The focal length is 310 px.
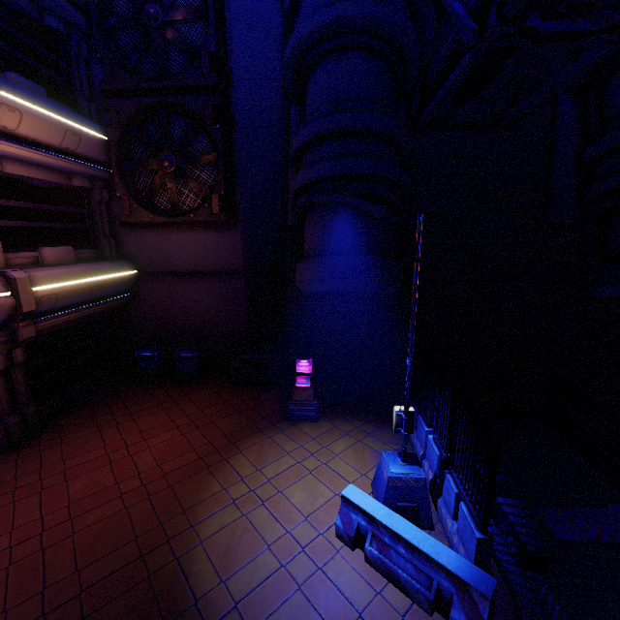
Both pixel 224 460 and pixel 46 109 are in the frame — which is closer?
pixel 224 460

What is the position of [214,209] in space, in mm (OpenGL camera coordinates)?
(-3321, 3490, -10789)

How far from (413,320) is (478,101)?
5.76m

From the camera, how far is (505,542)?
221 inches

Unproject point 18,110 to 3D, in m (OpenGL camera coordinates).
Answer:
(-7.28, 4.98, -7.75)

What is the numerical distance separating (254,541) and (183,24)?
47.6 ft

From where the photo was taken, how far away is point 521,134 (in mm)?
8664

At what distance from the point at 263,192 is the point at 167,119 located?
12.9ft

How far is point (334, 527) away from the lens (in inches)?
235

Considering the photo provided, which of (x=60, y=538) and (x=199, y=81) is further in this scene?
(x=199, y=81)

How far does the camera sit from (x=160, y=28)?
32.5 feet

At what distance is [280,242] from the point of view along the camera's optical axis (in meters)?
13.3

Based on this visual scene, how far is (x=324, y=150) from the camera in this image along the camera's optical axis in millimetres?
6844

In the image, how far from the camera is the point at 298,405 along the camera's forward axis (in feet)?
30.3

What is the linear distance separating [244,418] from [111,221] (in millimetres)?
9284

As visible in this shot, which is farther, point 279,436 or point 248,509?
point 279,436

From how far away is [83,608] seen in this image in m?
4.69

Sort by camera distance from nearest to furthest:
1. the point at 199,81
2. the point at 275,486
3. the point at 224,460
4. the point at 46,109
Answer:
the point at 275,486, the point at 224,460, the point at 46,109, the point at 199,81

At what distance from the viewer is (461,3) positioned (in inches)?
327

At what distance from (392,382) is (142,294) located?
409 inches

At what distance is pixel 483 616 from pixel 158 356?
11.9 m

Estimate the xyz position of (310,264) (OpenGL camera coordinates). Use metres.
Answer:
(0.01, 1.00, -6.91)

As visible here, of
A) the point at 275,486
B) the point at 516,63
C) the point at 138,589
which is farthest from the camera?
the point at 275,486
